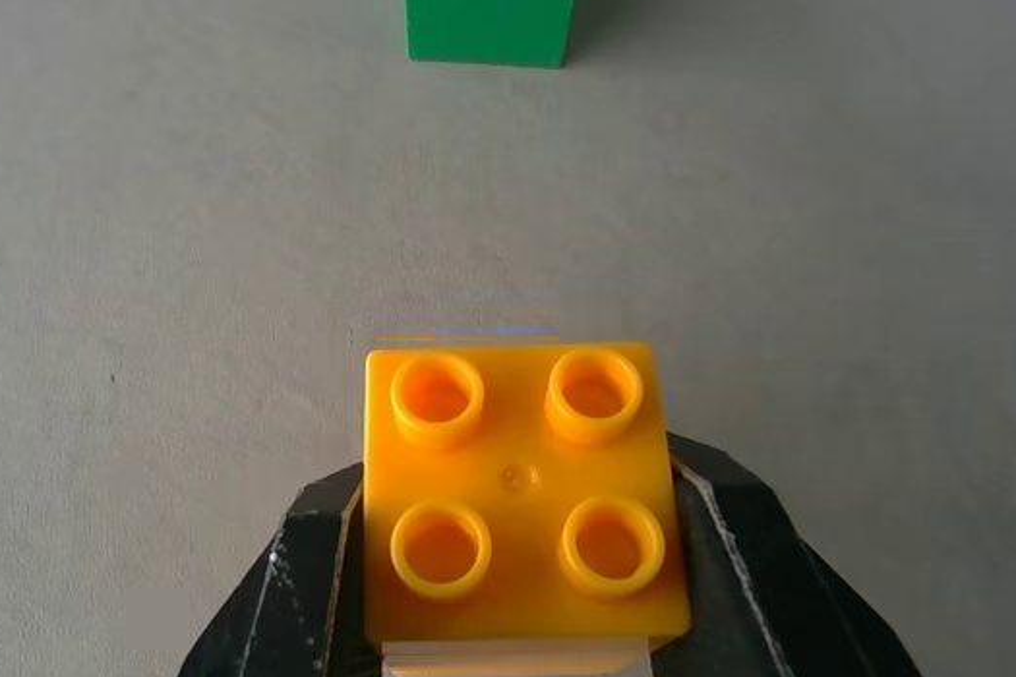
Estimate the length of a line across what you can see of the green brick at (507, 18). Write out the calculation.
True size ≈ 3.4 cm
Edges: (407, 18), (569, 18)
Apparent size = 569 - 407 = 162 px
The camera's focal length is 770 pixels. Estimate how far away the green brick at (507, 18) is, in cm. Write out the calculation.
Depth = focal length * true size / apparent size = 770 * 3.4 / 162 = 16.2 cm
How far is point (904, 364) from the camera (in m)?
0.142
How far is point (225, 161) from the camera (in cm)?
16.8
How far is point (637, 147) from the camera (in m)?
0.164
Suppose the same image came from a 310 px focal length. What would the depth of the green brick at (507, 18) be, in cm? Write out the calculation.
Depth = focal length * true size / apparent size = 310 * 3.4 / 162 = 6.5 cm
